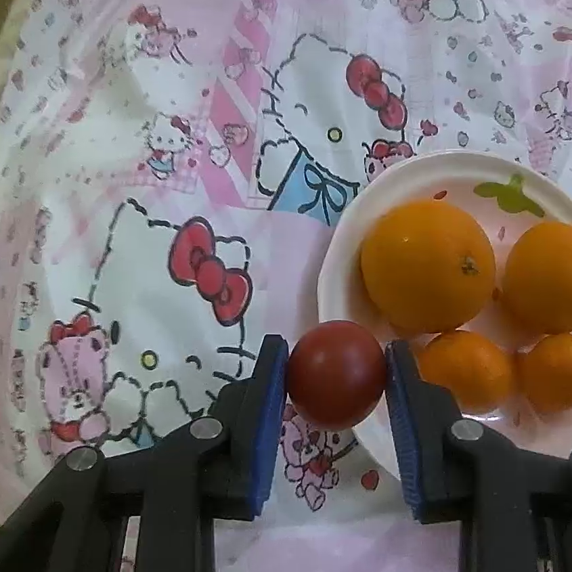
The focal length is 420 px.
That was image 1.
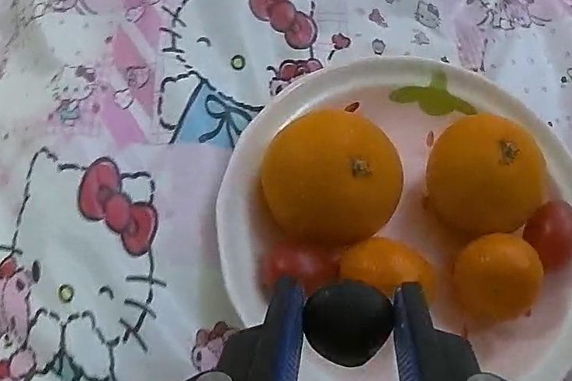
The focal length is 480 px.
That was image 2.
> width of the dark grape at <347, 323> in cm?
2.2 cm.
